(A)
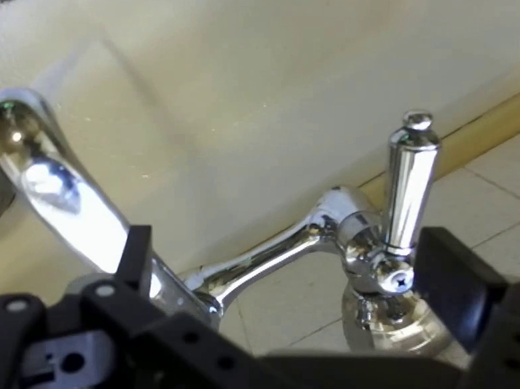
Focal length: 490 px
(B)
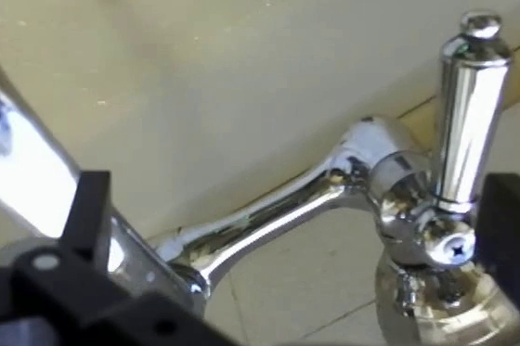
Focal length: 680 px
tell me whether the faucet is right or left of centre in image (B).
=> right
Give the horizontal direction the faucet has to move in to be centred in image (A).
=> left
